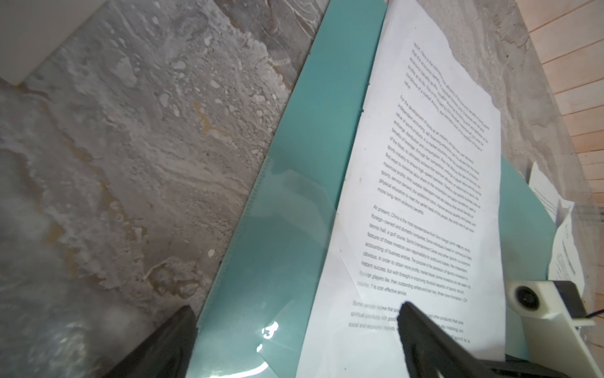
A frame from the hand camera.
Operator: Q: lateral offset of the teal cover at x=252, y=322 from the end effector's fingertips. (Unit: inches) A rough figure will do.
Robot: left by 1 in
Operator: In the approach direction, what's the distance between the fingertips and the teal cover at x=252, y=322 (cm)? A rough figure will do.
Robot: 1 cm
